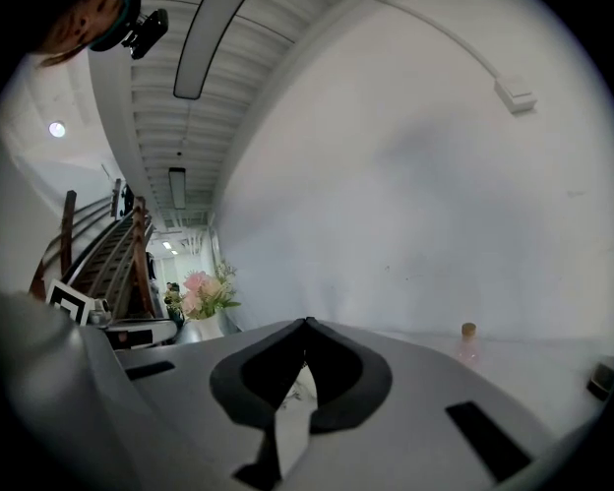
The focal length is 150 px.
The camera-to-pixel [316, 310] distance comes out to 687 mm.
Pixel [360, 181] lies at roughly 453 mm from the camera.
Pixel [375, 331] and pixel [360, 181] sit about 523 mm from each other.
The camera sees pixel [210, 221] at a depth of 2864 mm.
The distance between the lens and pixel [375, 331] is 462 mm.
